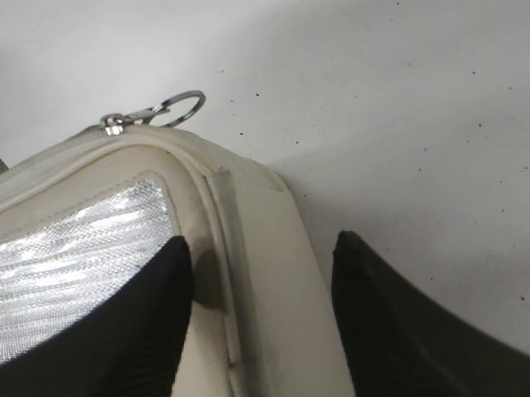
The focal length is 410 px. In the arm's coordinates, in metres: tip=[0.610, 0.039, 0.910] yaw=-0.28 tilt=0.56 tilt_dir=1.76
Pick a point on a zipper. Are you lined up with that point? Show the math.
Zipper: at (113, 125)
Going straight down, the gripper lands at: (317, 238)
Gap right in the picture ≈ -0.050 m
Gap up in the picture ≈ 0.046 m
Picture right, in the arm's axes = (cos(yaw), sin(yaw)) = (cos(-0.28), sin(-0.28)) = (0.961, -0.276)
Picture up, in the arm's axes = (-sin(yaw), cos(yaw)) = (0.276, 0.961)
Move = gap right × picture right + gap up × picture up = -0.050 × (0.961, -0.276) + 0.046 × (0.276, 0.961) = (-0.035, 0.058) m
Goal = tip + move = (0.610, 0.039) + (-0.035, 0.058) = (0.575, 0.097) m
Length of the move = √((-0.035)² + 0.058²) = 0.068 m
Lined up (within 0.02 m)? 0.068 ≥ 0.02, so no
